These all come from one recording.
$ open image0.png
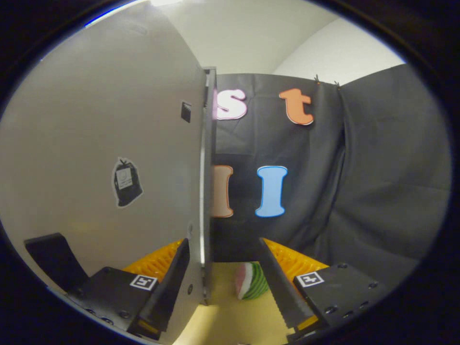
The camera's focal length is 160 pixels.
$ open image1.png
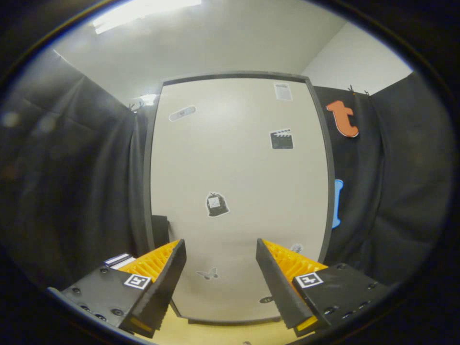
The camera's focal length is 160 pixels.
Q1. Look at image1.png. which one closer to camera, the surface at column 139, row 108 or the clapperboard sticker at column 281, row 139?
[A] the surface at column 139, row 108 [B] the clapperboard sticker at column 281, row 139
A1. B

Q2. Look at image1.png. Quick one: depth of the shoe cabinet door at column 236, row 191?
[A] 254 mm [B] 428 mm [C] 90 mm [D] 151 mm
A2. A

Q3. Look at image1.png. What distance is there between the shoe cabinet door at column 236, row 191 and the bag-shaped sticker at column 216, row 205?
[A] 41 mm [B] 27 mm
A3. A

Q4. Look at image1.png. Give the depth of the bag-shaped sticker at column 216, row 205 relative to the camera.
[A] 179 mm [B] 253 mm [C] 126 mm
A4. B

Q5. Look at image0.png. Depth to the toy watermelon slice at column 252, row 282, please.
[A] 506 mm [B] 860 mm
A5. A

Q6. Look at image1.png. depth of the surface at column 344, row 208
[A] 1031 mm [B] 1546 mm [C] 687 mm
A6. C

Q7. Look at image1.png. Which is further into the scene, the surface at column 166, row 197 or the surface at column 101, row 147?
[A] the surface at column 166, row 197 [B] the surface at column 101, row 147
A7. B

